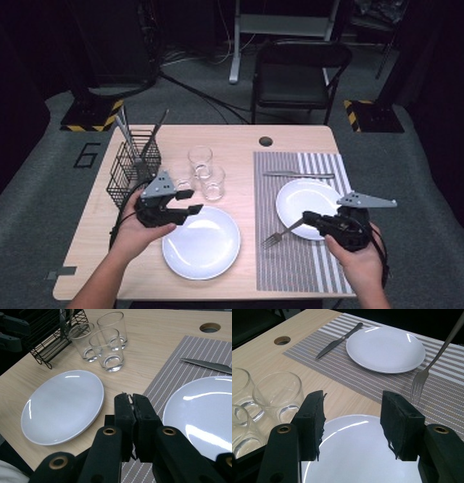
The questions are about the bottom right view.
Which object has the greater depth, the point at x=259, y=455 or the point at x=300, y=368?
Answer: The point at x=300, y=368.
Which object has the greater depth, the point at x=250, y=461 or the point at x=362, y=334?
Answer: The point at x=362, y=334.
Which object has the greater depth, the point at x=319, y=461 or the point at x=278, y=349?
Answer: The point at x=278, y=349.
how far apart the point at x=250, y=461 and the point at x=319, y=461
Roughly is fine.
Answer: 19 cm.
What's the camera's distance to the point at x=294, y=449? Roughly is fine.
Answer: 6 cm.
